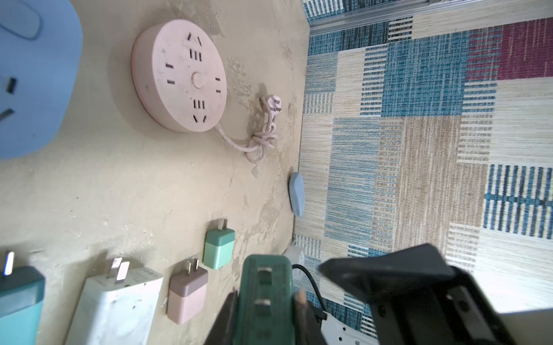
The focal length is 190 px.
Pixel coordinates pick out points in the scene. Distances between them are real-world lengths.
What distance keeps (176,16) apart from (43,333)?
27.0cm

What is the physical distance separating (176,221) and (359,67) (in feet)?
2.197

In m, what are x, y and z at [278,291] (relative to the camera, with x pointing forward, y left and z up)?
(0.088, -0.005, -0.053)

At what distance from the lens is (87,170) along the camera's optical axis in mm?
146

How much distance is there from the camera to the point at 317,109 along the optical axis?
68.0 centimetres

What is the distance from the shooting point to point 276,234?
1.853ft

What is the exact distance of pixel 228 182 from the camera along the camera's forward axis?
31.5 cm

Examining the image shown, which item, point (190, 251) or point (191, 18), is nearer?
point (191, 18)

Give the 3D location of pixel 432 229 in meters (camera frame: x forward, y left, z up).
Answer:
(0.532, -0.458, -0.161)

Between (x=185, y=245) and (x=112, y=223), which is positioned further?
(x=185, y=245)

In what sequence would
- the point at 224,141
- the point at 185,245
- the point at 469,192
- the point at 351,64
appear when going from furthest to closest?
the point at 351,64, the point at 469,192, the point at 224,141, the point at 185,245

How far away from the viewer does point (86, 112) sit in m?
0.142

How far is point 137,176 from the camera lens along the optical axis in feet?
0.596

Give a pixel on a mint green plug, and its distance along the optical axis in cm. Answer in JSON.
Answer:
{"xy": [267, 278], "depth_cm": 9.3}

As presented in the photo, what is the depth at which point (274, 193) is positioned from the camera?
50.5 centimetres

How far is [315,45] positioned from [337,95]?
190mm

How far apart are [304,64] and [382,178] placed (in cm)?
40.7

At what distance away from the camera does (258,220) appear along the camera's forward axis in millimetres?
430
